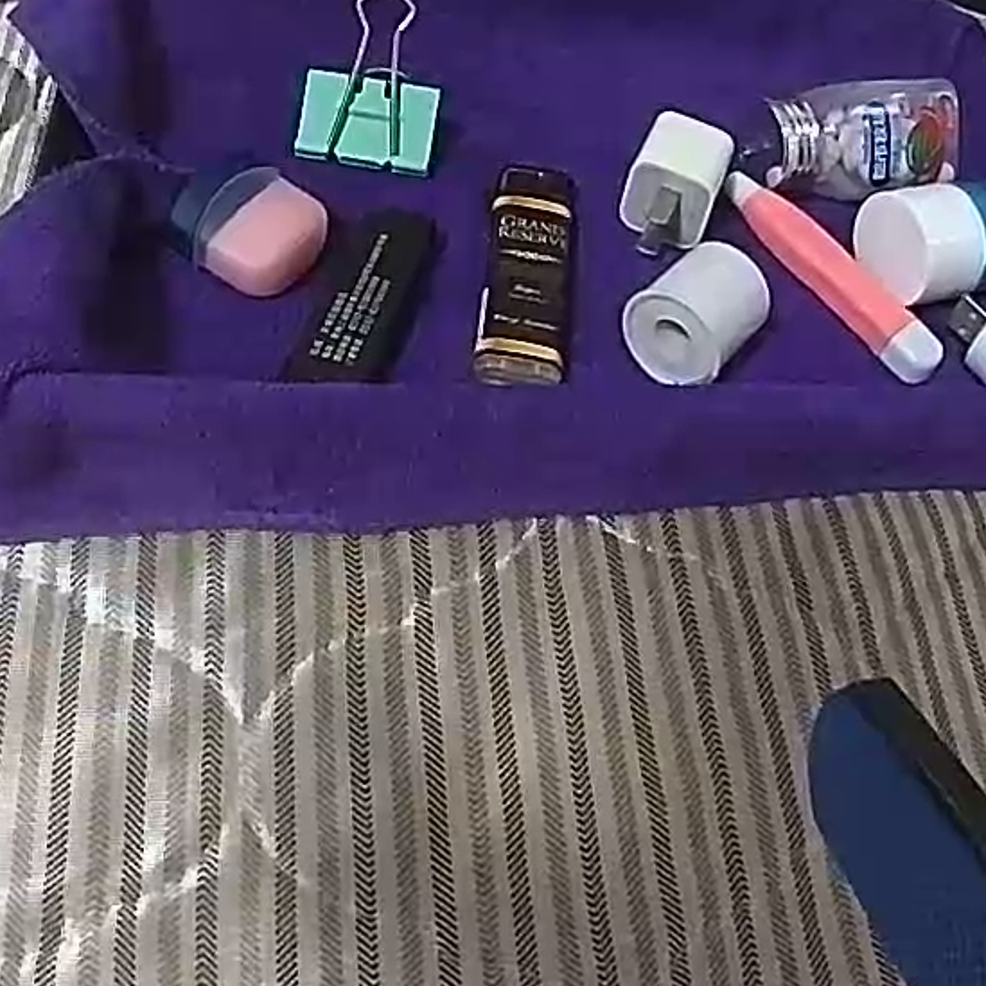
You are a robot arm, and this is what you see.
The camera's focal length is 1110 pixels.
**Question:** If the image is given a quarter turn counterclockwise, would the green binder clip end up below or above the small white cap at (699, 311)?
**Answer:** Below.

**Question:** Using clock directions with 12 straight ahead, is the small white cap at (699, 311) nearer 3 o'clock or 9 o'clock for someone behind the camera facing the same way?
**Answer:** 3 o'clock.

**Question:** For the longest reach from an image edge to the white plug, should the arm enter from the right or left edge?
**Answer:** Left.

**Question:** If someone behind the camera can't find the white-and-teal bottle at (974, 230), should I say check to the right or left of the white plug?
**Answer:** Right.

